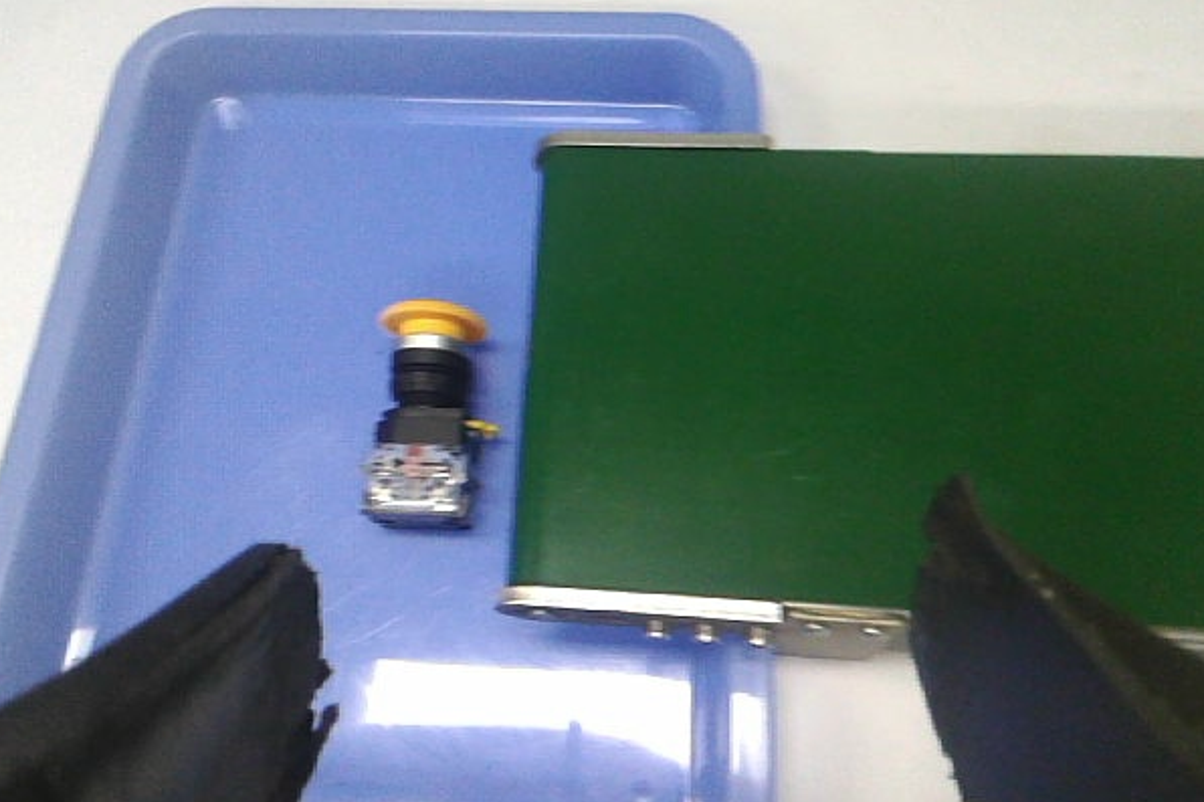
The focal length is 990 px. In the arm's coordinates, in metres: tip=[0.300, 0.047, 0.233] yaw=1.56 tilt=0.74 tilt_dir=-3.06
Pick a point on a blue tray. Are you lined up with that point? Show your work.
Blue tray: at (302, 172)
Spot straight below the gripper: (649, 732)
Offset right in the picture ≈ -0.141 m
Offset up in the picture ≈ 0.210 m
Picture right, in the arm's axes = (cos(yaw), sin(yaw)) = (cos(1.56), sin(1.56)) = (0.011, 1.000)
Picture up, in the arm's axes = (-sin(yaw), cos(yaw)) = (-1.000, 0.011)
Move = offset right × picture right + offset up × picture up = -0.141 × (0.011, 1.000) + 0.210 × (-1.000, 0.011) = (-0.212, -0.139) m
Goal = tip + move = (0.300, 0.047) + (-0.212, -0.139) = (0.088, -0.092) m
Length of the move = √((-0.212)² + (-0.139)²) = 0.254 m
Lined up (within 0.02 m)? 0.254 ≥ 0.02, so no
